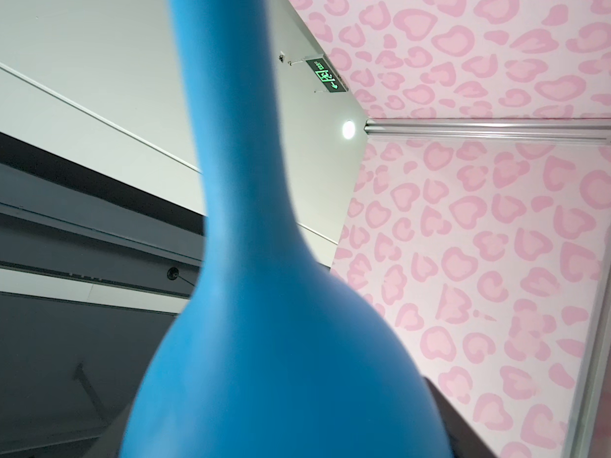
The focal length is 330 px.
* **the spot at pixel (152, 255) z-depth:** 93.4in.
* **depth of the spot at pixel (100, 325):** 87.1in.
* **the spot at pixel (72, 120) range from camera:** 49.9in.
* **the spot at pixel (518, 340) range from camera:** 26.2in.
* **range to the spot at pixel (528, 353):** 25.8in.
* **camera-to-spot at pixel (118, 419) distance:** 3.0in.
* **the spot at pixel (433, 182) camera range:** 32.7in.
